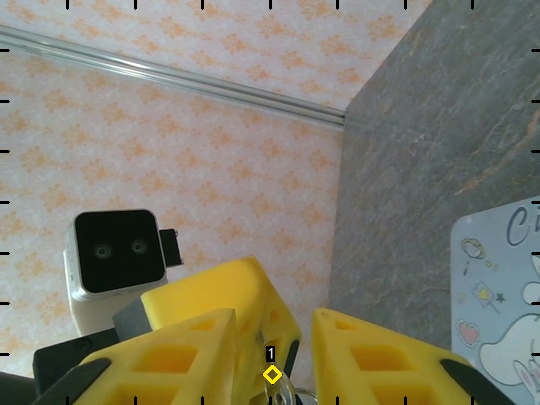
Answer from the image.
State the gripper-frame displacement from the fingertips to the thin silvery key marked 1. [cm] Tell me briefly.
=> Estimate: 0.1 cm to the left, 3.1 cm down and 0.7 cm forward.
